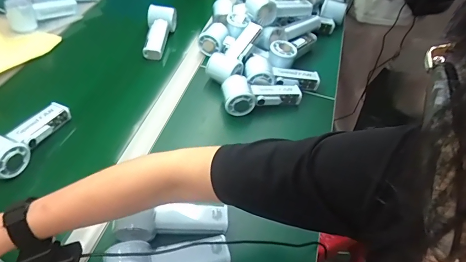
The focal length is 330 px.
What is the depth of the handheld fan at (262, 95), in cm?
64.0
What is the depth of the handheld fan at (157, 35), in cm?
75.0
